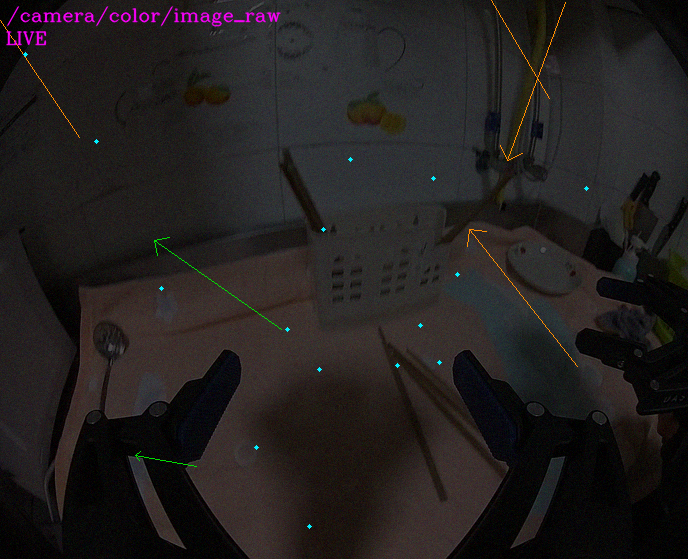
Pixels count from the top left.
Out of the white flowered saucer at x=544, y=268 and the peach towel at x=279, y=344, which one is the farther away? the white flowered saucer
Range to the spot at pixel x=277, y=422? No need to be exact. 24 centimeters
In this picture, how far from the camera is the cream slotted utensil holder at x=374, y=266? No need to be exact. 31 centimeters
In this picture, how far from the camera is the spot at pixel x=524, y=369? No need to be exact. 28 centimeters
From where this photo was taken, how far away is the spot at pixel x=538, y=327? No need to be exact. 34 centimeters
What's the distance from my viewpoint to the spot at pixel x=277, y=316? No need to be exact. 38 centimeters
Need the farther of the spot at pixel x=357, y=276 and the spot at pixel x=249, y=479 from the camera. the spot at pixel x=357, y=276
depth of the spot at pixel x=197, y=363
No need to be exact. 30 centimeters
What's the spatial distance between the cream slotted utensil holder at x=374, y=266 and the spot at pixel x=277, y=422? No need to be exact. 21 centimeters
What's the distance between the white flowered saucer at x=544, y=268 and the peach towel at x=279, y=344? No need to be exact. 55 centimeters
